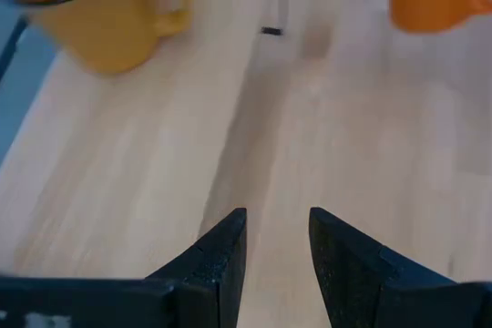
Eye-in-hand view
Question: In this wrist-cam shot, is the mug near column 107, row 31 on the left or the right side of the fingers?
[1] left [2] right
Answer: 1

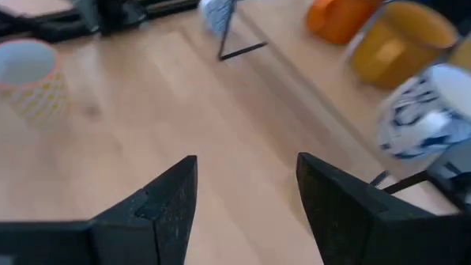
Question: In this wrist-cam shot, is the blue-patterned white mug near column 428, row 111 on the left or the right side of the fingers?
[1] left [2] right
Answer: 2

